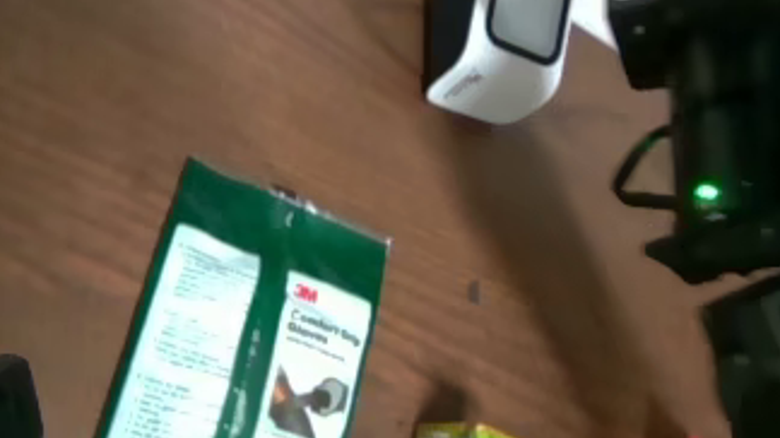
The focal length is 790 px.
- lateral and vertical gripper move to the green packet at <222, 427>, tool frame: left by 79 mm, down by 236 mm
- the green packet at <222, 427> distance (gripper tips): 327 mm
